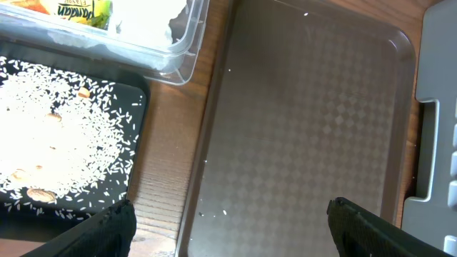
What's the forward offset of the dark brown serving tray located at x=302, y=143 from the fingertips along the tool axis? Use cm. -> About 21.4 centimeters.
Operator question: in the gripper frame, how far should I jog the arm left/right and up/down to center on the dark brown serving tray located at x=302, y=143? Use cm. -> Right 10.1 centimeters, down 8.9 centimeters.
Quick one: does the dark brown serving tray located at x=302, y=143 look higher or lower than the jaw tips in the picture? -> Higher.
